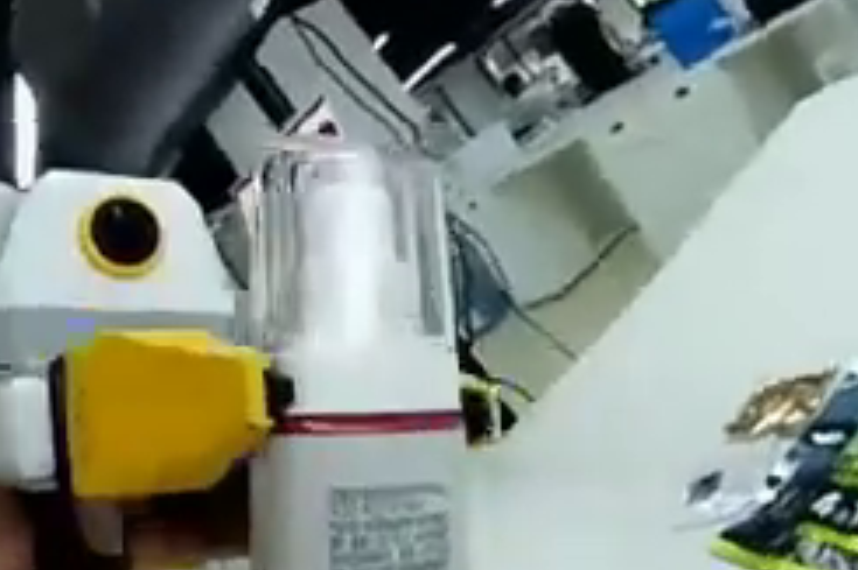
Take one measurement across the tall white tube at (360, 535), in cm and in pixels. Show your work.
Actual size ≈ 2.9 cm
Endpoints: (252, 540), (459, 532)
Apparent size = sqrt((459 - 252)^2 + (540 - 532)^2) = 207 px
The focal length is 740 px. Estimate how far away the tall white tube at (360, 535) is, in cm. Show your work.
Distance = focal length * actual size / apparent size = 740 * 2.9 / 207 = 10.4 cm
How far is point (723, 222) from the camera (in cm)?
82.9
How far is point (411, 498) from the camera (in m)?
0.099
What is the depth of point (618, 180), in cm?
303.5
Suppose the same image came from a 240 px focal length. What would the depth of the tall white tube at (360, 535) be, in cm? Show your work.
Distance = focal length * actual size / apparent size = 240 * 2.9 / 207 = 3.4 cm
